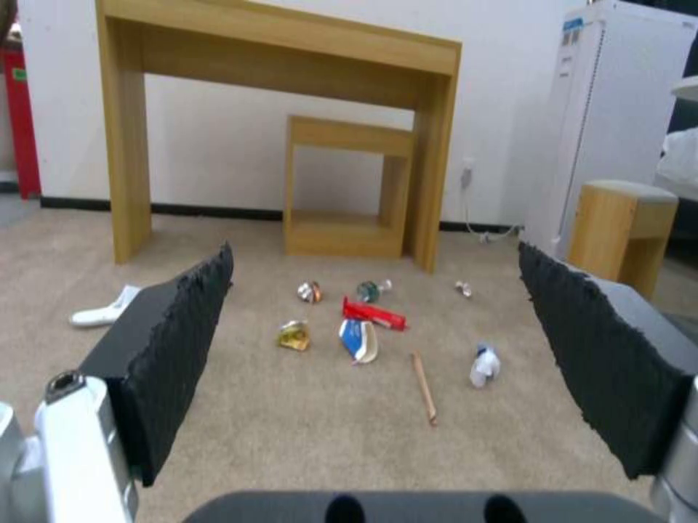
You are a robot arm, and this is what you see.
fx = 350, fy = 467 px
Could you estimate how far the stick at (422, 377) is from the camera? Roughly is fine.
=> 0.94 m, roughly.
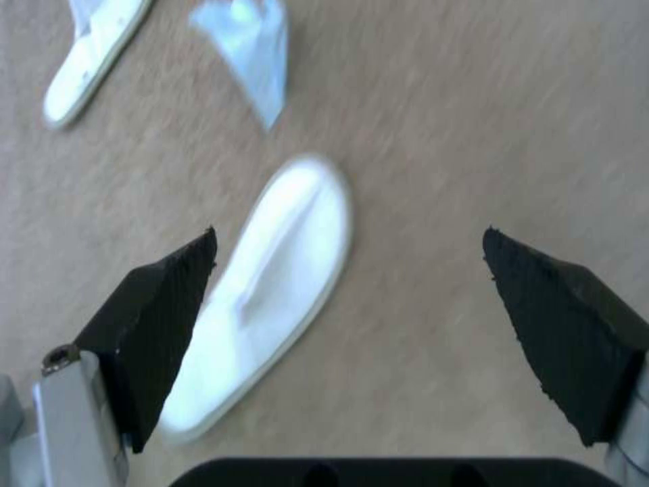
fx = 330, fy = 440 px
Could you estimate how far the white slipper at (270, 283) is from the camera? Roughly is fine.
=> 0.30 m, roughly.
